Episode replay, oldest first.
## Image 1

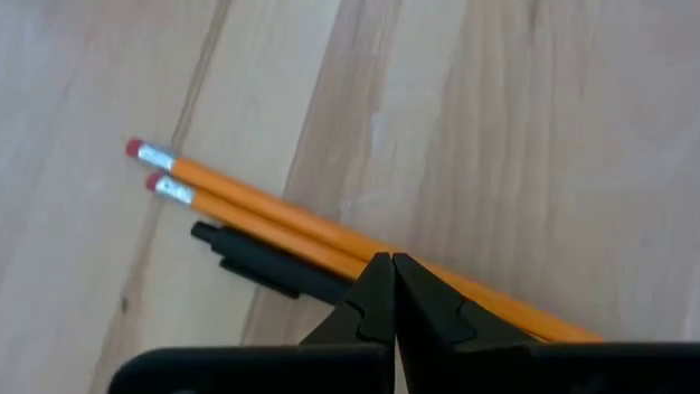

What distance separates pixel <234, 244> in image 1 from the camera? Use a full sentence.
Judging by eye, pixel <234, 244> in image 1 is 12.5 centimetres from the camera.
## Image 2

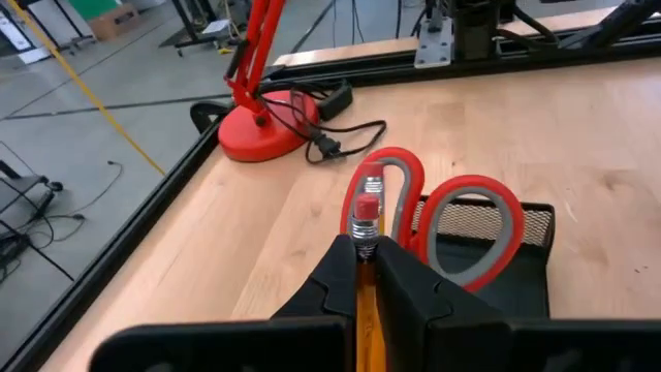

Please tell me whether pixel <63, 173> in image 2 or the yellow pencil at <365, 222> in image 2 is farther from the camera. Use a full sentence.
Ranking pixel <63, 173> in image 2 and the yellow pencil at <365, 222> in image 2 by depth, the farther comes out as pixel <63, 173> in image 2.
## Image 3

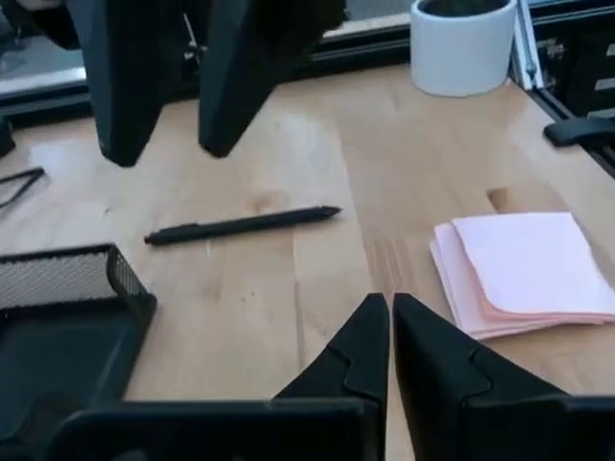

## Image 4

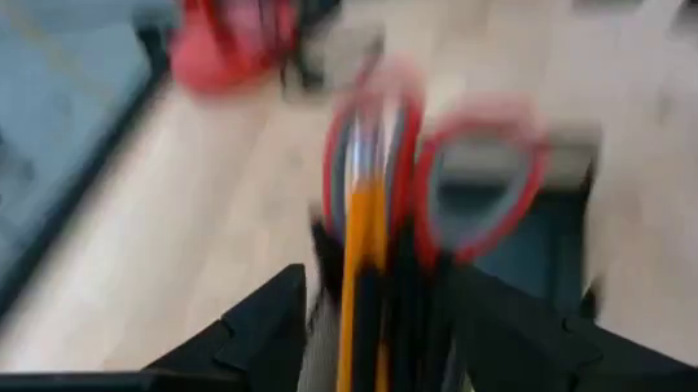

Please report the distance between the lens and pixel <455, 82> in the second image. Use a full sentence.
The distance from the camera to pixel <455, 82> in the second image comes out to 46.1 centimetres.
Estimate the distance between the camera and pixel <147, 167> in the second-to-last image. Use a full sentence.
Pixel <147, 167> in the second-to-last image lies at roughly 39.3 centimetres from the camera.
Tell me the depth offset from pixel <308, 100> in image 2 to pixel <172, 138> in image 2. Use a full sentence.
Compared with pixel <308, 100> in image 2, pixel <172, 138> in image 2 is farther from the lens by 195.1 centimetres.
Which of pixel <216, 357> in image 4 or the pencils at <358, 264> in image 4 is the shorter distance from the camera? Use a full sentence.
Of pixel <216, 357> in image 4 and the pencils at <358, 264> in image 4, the one in front from the camera's view is pixel <216, 357> in image 4.
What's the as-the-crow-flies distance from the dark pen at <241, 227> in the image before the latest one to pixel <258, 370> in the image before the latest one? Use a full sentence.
Going straight from the dark pen at <241, 227> in the image before the latest one to pixel <258, 370> in the image before the latest one covers 11.5 centimetres.
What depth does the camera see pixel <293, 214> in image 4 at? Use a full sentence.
The distance from the camera to pixel <293, 214> in image 4 comes out to 30.8 centimetres.
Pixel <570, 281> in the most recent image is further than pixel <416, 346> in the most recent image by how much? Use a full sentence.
From the viewpoint, pixel <570, 281> in the most recent image is farther than pixel <416, 346> in the most recent image by approximately 11.2 centimetres.
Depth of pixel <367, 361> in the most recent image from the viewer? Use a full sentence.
Seen from the camera, pixel <367, 361> in the most recent image lies at a depth of 10.8 centimetres.
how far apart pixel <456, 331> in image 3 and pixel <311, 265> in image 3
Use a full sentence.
The distance from pixel <456, 331> in image 3 to pixel <311, 265> in image 3 is 18.9 centimetres.
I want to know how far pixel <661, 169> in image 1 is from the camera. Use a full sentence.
The camera is separated from pixel <661, 169> in image 1 by 12.1 centimetres.
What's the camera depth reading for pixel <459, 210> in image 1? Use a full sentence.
The camera sees pixel <459, 210> in image 1 at a depth of 12.4 centimetres.
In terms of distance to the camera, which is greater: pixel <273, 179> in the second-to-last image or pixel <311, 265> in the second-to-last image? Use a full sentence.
Of pixel <273, 179> in the second-to-last image and pixel <311, 265> in the second-to-last image, the one with the larger depth is pixel <273, 179> in the second-to-last image.
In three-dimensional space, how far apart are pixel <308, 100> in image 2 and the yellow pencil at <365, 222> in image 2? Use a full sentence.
The distance of pixel <308, 100> in image 2 from the yellow pencil at <365, 222> in image 2 is about 40.1 centimetres.
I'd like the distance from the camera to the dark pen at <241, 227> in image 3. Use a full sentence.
The z-distance from the camera to the dark pen at <241, 227> in image 3 is 30.3 centimetres.
